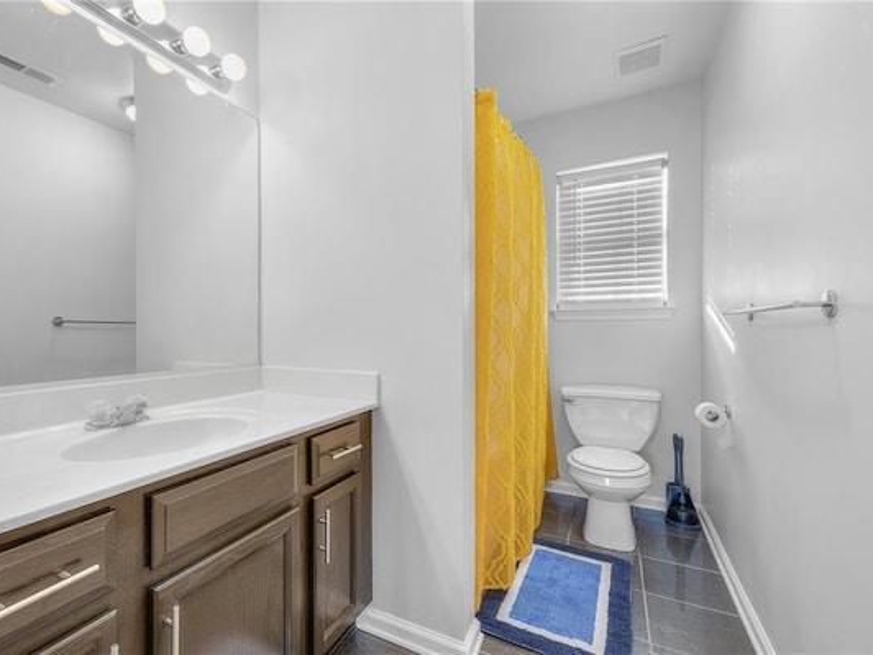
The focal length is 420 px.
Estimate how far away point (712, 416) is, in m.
1.77
